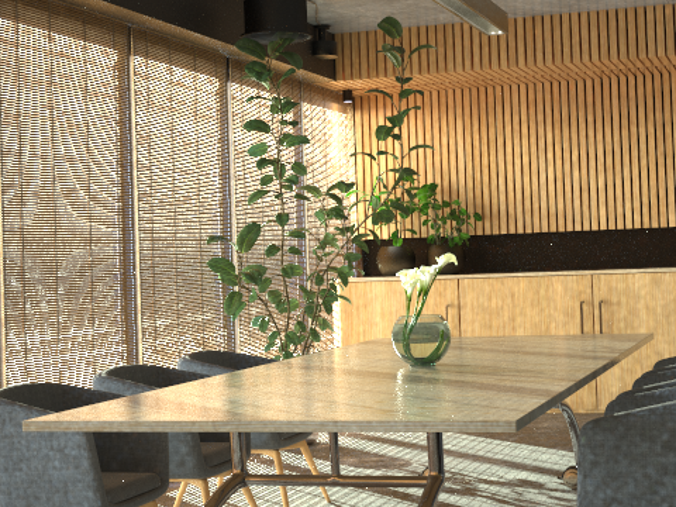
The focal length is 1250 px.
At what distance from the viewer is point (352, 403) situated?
4.67 m

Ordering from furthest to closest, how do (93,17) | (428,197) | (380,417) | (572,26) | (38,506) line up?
(428,197)
(572,26)
(93,17)
(38,506)
(380,417)

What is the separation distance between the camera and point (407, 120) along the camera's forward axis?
12247mm

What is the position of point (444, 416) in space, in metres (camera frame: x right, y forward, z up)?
(0.36, 4.18, -0.54)

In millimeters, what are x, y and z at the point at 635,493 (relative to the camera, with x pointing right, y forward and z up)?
(1107, 4594, -894)

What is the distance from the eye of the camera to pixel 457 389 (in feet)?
16.3

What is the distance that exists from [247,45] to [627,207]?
14.3ft

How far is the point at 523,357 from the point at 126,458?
201 centimetres

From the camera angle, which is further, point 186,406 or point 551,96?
point 551,96

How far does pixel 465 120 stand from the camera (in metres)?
12.0

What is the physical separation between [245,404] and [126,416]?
0.45 meters

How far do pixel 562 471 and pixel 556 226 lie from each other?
3.96 metres

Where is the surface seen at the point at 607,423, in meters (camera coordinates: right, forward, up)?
(1.00, 4.59, -0.63)

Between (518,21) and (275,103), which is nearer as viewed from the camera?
(275,103)

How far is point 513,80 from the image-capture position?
11.5 metres

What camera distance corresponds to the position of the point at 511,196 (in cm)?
1186

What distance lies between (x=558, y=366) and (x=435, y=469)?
3.78 feet

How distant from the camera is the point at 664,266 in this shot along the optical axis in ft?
37.5

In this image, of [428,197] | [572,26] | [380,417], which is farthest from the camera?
[428,197]

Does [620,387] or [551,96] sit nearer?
[620,387]

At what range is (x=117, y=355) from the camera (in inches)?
320

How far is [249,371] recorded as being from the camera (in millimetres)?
6248

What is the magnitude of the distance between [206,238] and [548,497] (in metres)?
3.35
